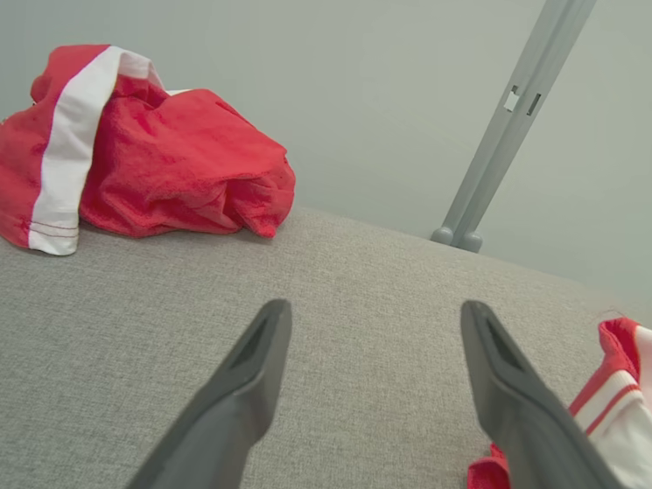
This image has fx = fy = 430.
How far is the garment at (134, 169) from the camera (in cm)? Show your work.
Real span ≈ 12.3 cm
Endpoints: (124, 50), (140, 236)
Apparent span = √((140 − 124)² + (236 − 50)²) = 187 px
Depth = focal length × real span / apparent span = 430 × 12.3 / 187 = 28.3 cm
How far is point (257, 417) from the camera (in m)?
0.085
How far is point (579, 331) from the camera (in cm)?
37.1
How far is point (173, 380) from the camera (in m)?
0.214
